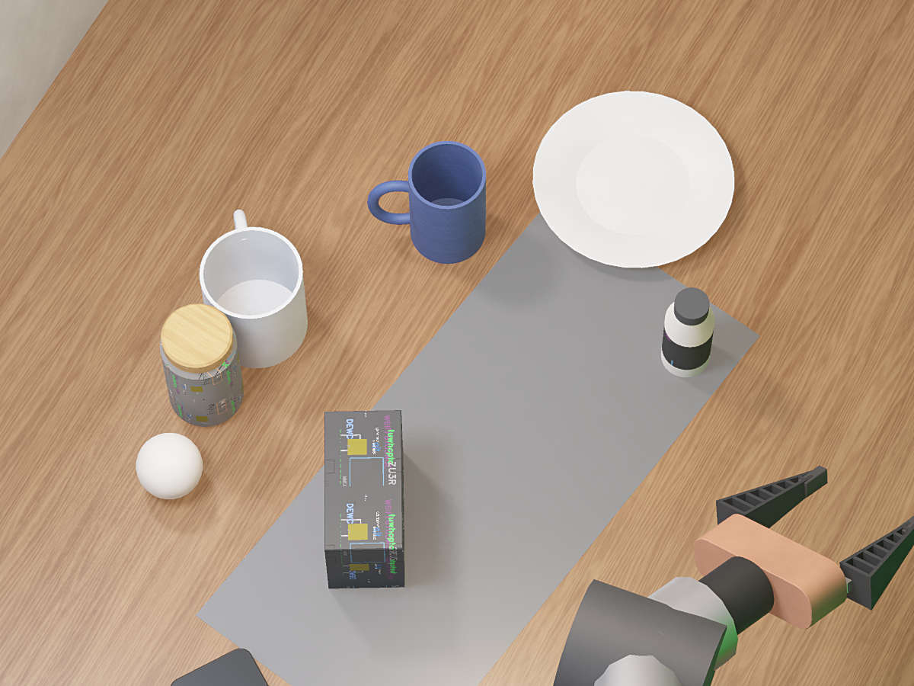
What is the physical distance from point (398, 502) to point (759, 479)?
0.326 meters

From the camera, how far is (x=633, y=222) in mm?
2993

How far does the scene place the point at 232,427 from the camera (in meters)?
2.911

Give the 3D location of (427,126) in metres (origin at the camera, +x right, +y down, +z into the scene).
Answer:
(-0.027, -0.196, 3.042)

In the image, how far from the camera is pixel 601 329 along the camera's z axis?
2950 mm

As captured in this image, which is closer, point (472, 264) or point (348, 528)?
point (348, 528)

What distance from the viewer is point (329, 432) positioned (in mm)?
2813

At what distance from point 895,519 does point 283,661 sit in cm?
53.6

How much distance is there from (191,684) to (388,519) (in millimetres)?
216

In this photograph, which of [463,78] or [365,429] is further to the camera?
[463,78]

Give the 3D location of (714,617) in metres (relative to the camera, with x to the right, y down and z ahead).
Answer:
(0.197, 0.210, 2.568)

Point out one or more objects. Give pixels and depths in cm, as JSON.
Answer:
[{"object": "bottle", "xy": [688, 333], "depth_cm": 286.0}, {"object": "plate", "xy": [633, 179], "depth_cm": 301.2}]

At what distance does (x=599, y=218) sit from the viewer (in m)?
2.994

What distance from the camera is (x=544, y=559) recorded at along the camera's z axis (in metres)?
2.855

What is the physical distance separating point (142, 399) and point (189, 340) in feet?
0.428

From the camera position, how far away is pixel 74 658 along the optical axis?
2.817 meters

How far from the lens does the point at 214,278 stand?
2.922 meters
